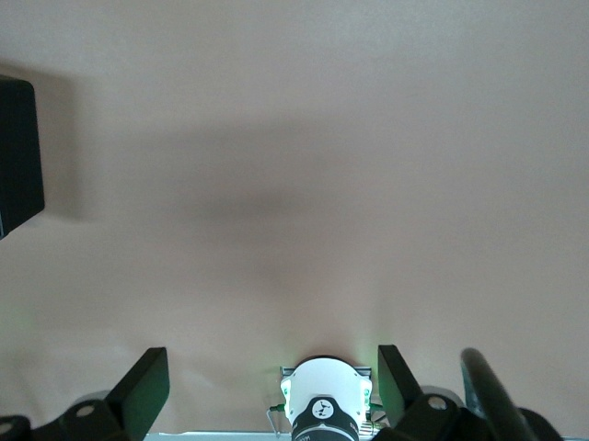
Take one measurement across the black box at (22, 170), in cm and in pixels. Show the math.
Physical size ≈ 22.4 cm
Edges: (22, 80), (22, 223)
Apparent size = 223 − 80 = 143 px
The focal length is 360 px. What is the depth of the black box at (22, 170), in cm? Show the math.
Distance from the camera = focal length × physical size ÷ apparent size = 360 × 22.4 ÷ 143 = 56.4 cm
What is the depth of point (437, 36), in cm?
47.7
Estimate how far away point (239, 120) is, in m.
0.547
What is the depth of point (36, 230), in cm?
66.2
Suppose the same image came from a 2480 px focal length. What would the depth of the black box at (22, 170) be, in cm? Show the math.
Distance from the camera = focal length × physical size ÷ apparent size = 2480 × 22.4 ÷ 143 = 388.5 cm
